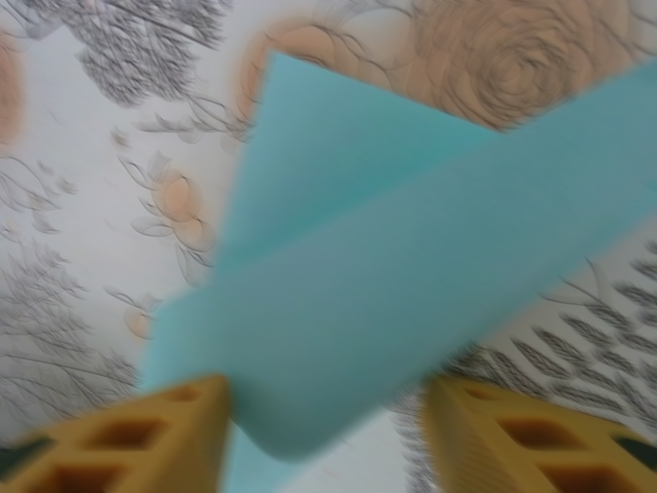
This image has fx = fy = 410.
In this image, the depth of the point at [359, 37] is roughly 0.08m.
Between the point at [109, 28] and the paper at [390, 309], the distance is 0.10m.
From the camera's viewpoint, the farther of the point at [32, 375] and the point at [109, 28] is the point at [32, 375].
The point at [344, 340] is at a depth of 0.08m.
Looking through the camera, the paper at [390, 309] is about 0.08m away.
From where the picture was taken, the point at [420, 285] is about 0.08m away.
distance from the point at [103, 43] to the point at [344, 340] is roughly 0.09m
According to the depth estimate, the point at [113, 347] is 0.13m from the camera.
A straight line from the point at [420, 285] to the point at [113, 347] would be 0.10m long.
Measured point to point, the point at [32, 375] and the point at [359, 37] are 0.16m apart.
